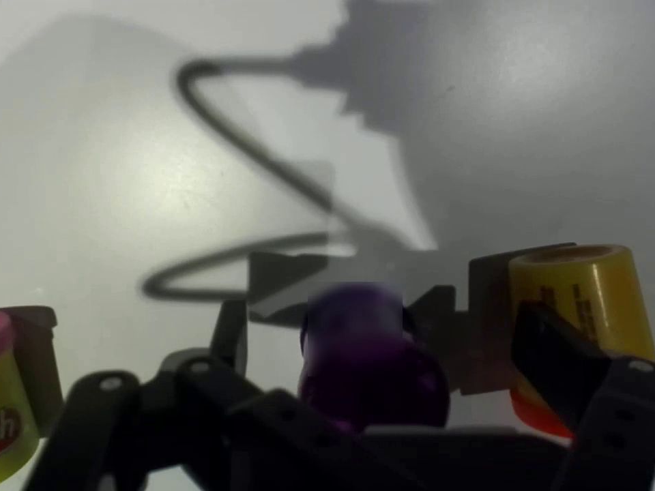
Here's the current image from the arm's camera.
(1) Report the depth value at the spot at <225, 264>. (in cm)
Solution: About 19.8 centimetres
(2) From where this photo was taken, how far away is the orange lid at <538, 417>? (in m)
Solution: About 0.175 metres
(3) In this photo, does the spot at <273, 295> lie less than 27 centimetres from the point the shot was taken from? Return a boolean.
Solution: True
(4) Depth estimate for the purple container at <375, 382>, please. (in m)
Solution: About 0.145 metres
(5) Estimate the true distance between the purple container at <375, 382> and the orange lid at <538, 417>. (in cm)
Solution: About 6.7 centimetres
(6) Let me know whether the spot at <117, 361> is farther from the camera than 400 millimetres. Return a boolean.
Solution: False
